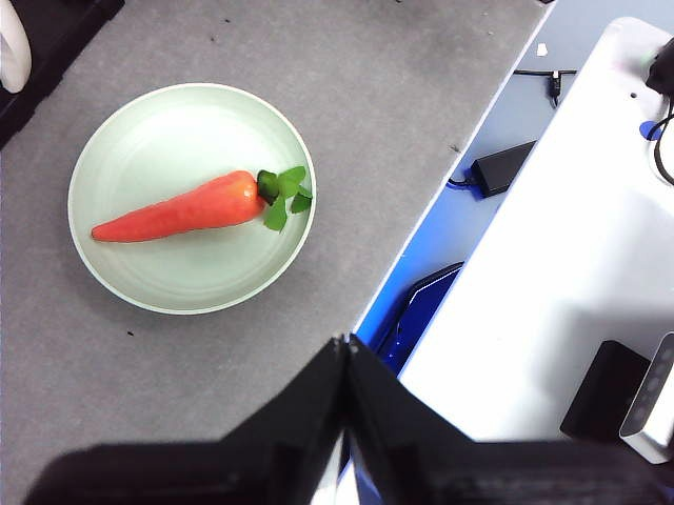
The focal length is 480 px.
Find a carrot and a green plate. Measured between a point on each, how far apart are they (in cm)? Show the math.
Carrot: pixel (228, 200), depth ~ 36.9 cm
Green plate: pixel (181, 136), depth ~ 42.5 cm
Gap across the image ~ 8.3 cm
Depth gap = 42.5 - 36.9 = 5.6 cm
Distance = sqrt(gap across the image**2 + depth gap**2) = sqrt(8.3**2 + 5.6**2) = 10.0 cm
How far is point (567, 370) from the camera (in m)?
0.385
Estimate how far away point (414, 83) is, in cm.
44.8
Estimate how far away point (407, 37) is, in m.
0.459
